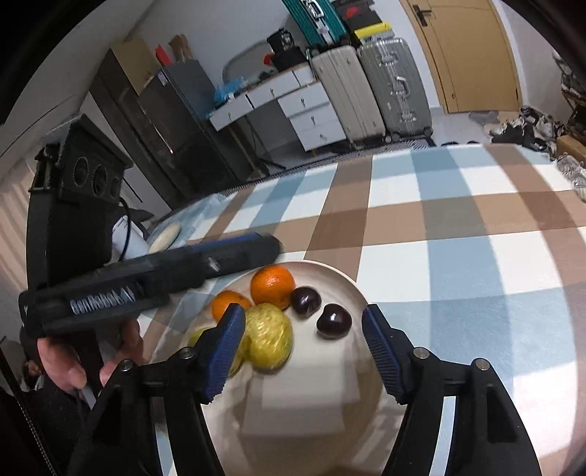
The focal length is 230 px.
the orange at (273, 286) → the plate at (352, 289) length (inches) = 2.5
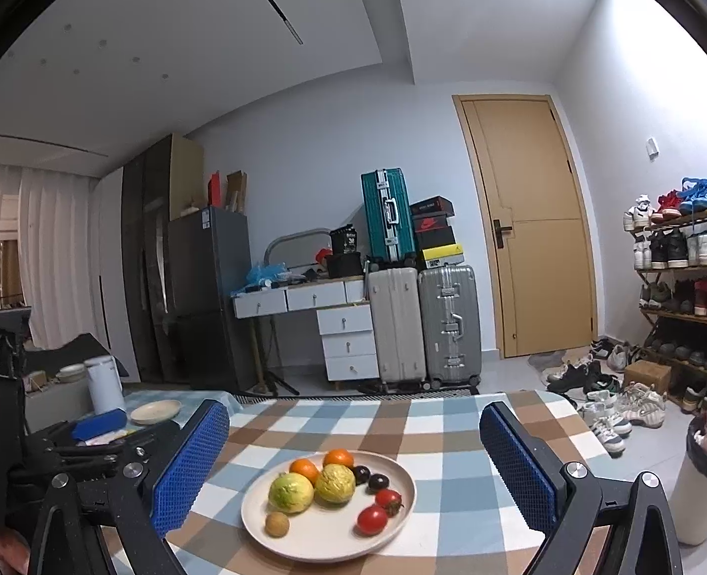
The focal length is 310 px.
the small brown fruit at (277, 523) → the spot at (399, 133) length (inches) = 102.1
